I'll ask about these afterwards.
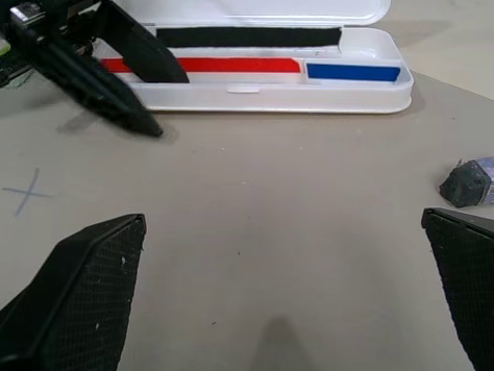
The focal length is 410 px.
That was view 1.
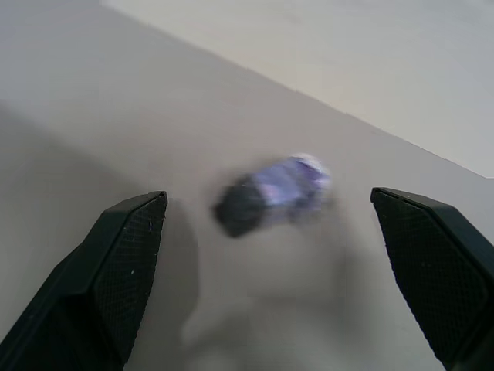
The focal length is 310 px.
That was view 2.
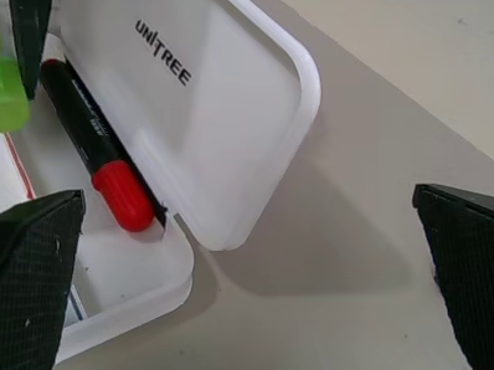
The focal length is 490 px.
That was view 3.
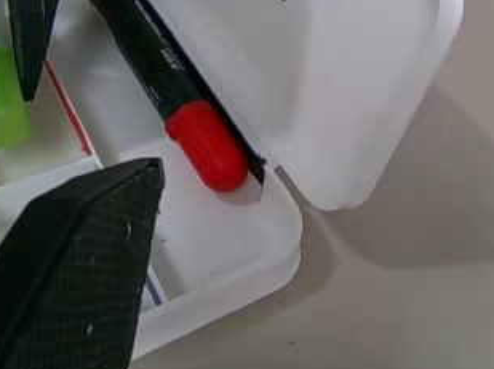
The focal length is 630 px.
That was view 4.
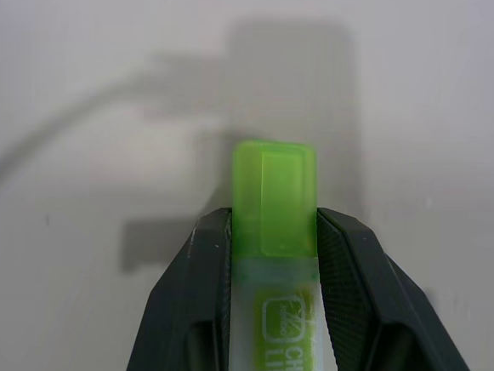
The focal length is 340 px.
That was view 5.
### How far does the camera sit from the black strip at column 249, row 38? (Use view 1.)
About 280 mm

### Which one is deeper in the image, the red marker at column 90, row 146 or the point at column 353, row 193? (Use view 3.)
The point at column 353, row 193

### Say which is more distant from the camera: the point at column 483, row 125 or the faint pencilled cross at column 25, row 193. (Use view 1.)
The point at column 483, row 125

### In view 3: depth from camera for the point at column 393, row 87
About 340 mm

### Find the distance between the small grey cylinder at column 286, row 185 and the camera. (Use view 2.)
About 99 mm

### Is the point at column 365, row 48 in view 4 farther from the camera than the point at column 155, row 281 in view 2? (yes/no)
Yes

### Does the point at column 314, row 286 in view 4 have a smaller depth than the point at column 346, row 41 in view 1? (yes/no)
Yes

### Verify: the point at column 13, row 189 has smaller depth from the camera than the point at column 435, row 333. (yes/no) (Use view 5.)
No

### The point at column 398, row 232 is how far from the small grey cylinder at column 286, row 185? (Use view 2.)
About 35 mm

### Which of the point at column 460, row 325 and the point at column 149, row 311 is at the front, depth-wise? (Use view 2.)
The point at column 460, row 325

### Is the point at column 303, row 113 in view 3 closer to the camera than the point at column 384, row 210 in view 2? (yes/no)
No

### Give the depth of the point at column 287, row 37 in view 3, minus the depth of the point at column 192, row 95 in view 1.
-86 mm

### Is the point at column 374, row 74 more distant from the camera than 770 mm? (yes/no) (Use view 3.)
No

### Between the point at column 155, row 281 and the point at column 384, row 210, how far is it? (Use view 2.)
About 72 mm

